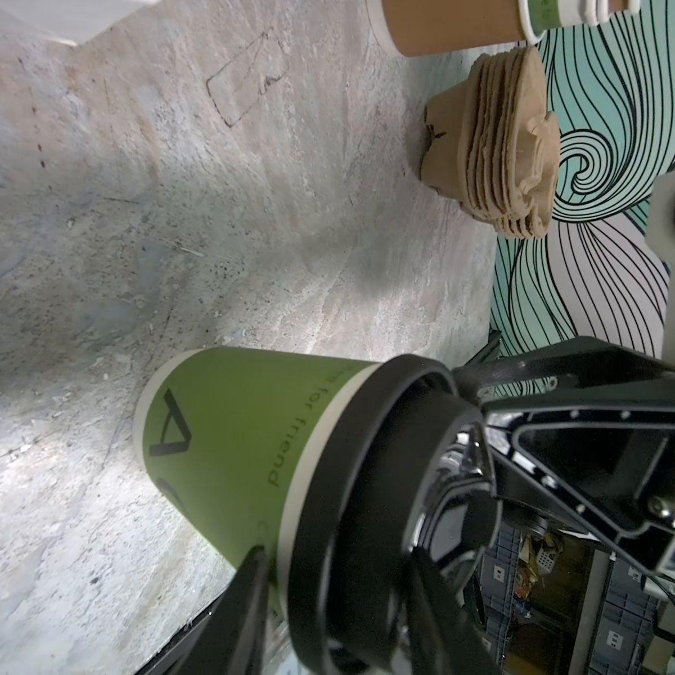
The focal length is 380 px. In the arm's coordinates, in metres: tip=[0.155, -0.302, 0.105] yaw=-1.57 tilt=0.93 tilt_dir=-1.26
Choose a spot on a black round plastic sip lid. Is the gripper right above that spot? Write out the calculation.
Black round plastic sip lid: pixel (359, 496)
Going straight down, the gripper lands at: (189, 483)
Offset right in the image ≈ 0.001 m
Offset up in the image ≈ 0.021 m (measured parallel to the ground, though from here the point appears below the landing spot)
Image right, in the arm's axes = (cos(yaw), sin(yaw)) = (cos(-1.57), sin(-1.57)) = (0.001, -1.000)
Image up, in the arm's axes = (-sin(yaw), cos(yaw)) = (1.000, 0.001)
Move = offset right * image right + offset up * image up = 0.001 * (0.001, -1.000) + 0.021 * (1.000, 0.001) = (0.021, -0.001) m
New position = tip + move = (0.155, -0.302) + (0.021, -0.001) = (0.176, -0.303) m
Length of the move = sqrt(0.021^2 + (-0.001)^2) = 0.021 m
Lined up (within 0.02 m)? 0.021 >= 0.02, so no
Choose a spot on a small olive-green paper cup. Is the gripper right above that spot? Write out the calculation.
Small olive-green paper cup: pixel (243, 445)
Going straight down, the gripper lands at: (189, 483)
Offset right in the image ≈ 0.000 m
Offset up in the image ≈ 0.021 m
Image right, in the arm's axes = (cos(yaw), sin(yaw)) = (cos(-1.57), sin(-1.57)) = (0.001, -1.000)
Image up, in the arm's axes = (-sin(yaw), cos(yaw)) = (1.000, 0.001)
Move = offset right * image right + offset up * image up = 0.000 * (0.001, -1.000) + 0.021 * (1.000, 0.001) = (0.021, 0.000) m
New position = tip + move = (0.155, -0.302) + (0.021, 0.000) = (0.176, -0.302) m
Length of the move = sqrt(0.021^2 + 0.000^2) = 0.021 m
Lined up (within 0.02 m)? 0.021 >= 0.02, so no
